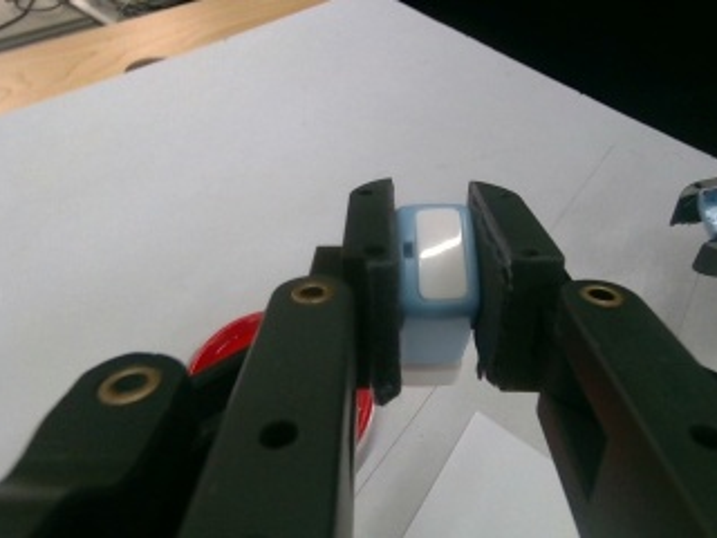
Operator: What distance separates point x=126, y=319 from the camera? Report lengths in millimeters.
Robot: Close to 225 millimeters.
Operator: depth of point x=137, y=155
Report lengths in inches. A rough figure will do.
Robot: Depth: 12 inches.
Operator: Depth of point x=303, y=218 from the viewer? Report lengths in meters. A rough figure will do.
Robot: Close to 0.28 meters.
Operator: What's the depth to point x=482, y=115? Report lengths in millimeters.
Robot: Somewhere near 381 millimeters.
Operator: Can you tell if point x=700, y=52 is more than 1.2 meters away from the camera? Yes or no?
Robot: no
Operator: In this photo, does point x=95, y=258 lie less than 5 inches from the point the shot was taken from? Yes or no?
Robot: no
